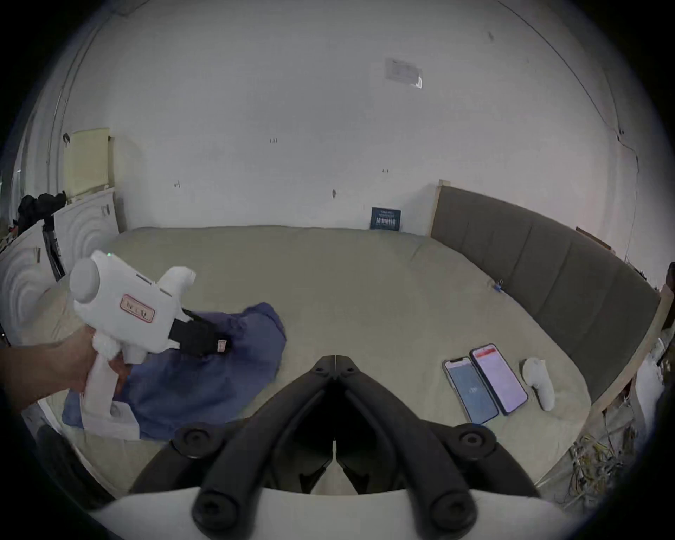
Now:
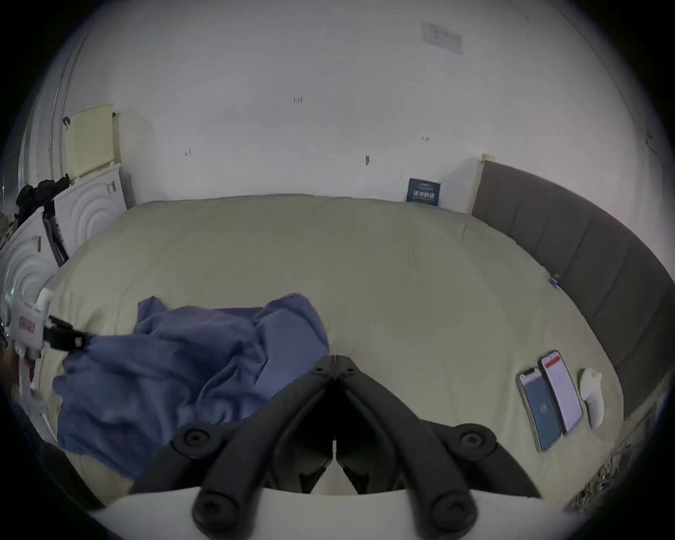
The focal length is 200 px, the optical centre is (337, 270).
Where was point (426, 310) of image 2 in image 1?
[364, 310]
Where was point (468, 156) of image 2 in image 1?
[426, 183]
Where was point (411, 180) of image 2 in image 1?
[374, 209]
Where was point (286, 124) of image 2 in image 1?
[265, 163]
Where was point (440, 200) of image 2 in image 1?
[401, 225]
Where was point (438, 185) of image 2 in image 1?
[398, 211]
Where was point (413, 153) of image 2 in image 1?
[375, 185]
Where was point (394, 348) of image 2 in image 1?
[335, 334]
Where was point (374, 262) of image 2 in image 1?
[329, 279]
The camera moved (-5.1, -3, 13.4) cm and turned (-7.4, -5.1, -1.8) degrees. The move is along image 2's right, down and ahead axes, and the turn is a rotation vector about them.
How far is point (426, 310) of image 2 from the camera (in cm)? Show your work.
In image 1: (364, 310)
Lens distortion: too large to triangulate
Estimated depth ≈ 31.0 cm
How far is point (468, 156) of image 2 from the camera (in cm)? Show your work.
In image 1: (426, 183)
Lens distortion: too large to triangulate
Estimated depth ≈ 76.8 cm
